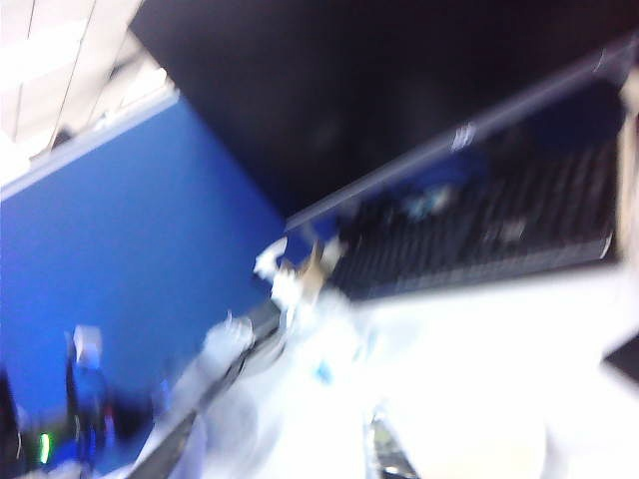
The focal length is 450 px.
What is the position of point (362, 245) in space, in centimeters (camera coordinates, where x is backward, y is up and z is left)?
(-72.3, -1.3, -6.0)

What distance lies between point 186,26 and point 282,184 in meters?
0.227

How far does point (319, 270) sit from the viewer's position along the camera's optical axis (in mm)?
818

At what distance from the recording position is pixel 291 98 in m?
0.550

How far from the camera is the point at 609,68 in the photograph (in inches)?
15.50

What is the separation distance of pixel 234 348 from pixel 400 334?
0.334 m

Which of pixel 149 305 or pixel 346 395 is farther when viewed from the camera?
pixel 149 305

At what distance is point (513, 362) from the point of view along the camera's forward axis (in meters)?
0.373

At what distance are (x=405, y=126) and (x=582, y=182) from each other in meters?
0.186

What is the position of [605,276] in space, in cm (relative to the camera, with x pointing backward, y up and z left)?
(-38.7, -3.3, -23.7)

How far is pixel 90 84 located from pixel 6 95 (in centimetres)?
84.5

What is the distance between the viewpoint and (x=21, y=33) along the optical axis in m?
2.882

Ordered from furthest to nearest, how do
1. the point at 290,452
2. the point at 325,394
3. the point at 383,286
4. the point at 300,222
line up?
the point at 300,222 > the point at 383,286 > the point at 325,394 > the point at 290,452

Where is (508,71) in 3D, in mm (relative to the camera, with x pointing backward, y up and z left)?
(-432, 158, -174)

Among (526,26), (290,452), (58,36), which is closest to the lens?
(526,26)

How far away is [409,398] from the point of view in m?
0.419

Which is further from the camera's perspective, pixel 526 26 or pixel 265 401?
pixel 265 401

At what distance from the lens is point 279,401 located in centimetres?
57.2

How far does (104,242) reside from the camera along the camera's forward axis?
2.420 feet

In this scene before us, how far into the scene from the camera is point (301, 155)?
0.597 metres

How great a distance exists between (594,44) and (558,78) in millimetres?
38

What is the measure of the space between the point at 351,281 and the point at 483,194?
0.699 ft
